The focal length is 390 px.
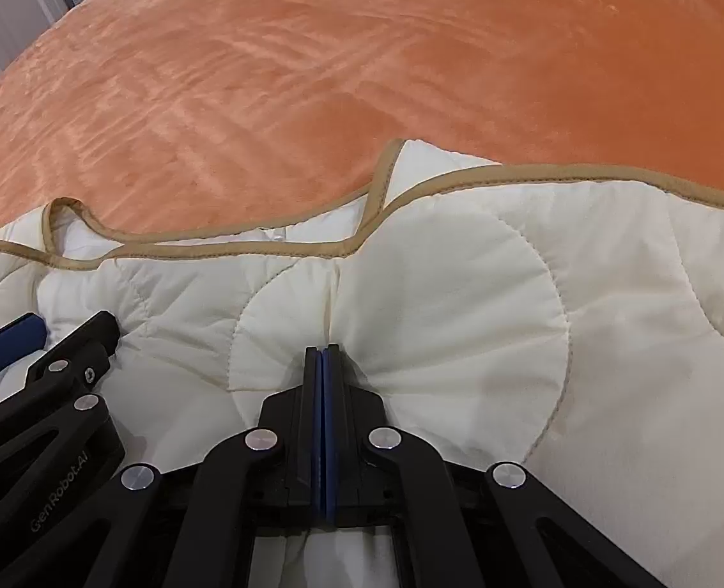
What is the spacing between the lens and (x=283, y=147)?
0.182 metres

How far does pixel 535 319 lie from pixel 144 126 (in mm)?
244

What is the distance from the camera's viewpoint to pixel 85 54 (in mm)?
317

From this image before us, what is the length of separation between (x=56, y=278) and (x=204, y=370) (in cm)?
9.8

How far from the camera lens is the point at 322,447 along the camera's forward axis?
82mm

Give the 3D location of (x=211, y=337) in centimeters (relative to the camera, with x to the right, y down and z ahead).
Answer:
(-5.0, 1.5, 12.5)

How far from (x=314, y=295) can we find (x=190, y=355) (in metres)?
0.046

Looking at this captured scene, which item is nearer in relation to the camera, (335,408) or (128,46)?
(335,408)

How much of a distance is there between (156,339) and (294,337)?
5.2 centimetres

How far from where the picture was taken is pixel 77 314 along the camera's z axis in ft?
0.445

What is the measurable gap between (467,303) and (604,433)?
51 mm

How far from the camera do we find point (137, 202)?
175mm

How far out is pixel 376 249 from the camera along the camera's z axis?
115 mm

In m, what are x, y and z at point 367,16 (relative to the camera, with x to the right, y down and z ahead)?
(0.009, -0.207, 0.247)

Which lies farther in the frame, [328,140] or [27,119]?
[27,119]

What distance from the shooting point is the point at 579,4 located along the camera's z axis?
0.248 m

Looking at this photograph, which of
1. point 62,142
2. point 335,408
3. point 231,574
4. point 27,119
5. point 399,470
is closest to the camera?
point 231,574

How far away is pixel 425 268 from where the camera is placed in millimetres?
108

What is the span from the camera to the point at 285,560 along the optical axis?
0.252ft

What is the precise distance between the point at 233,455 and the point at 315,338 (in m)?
0.056

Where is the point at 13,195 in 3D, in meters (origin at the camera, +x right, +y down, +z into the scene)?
(-0.252, -0.067, 0.200)

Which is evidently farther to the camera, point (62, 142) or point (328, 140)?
point (62, 142)

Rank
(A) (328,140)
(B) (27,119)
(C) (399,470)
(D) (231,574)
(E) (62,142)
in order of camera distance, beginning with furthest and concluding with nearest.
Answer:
(B) (27,119)
(E) (62,142)
(A) (328,140)
(C) (399,470)
(D) (231,574)
